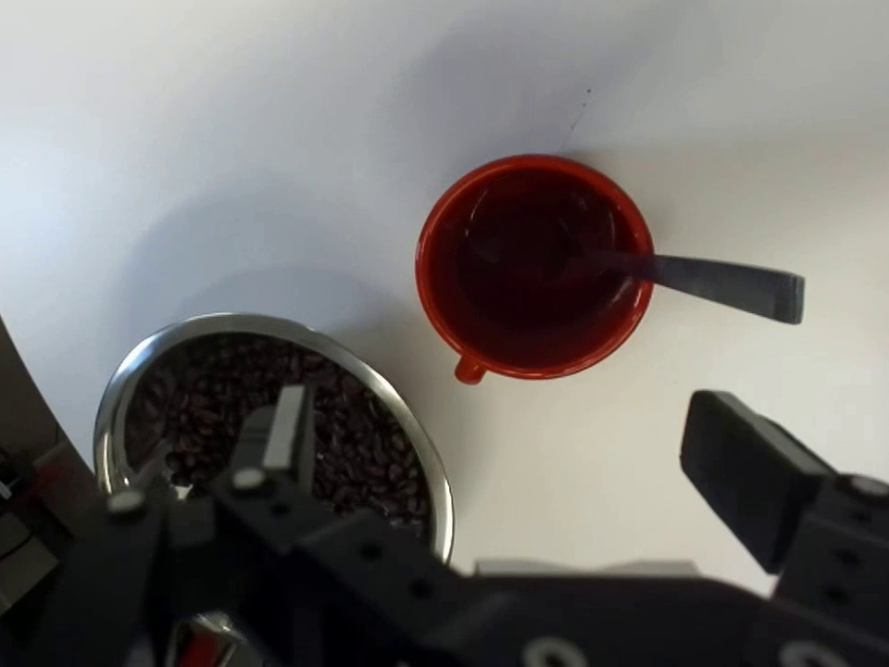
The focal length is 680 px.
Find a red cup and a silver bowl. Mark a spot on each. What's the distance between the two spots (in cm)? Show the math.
Red cup: pixel (530, 311), depth ≈ 33.6 cm
Silver bowl: pixel (238, 320), depth ≈ 33.0 cm
Gap in the image plane ≈ 14.3 cm
Depth gap = 33.6 − 33.0 = 0.6 cm
Distance = √(gap in the image plane² + depth gap²) = √(14.3² + 0.6²) = 14.3 cm
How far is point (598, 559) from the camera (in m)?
0.401
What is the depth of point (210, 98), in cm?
37.7
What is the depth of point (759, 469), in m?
0.132
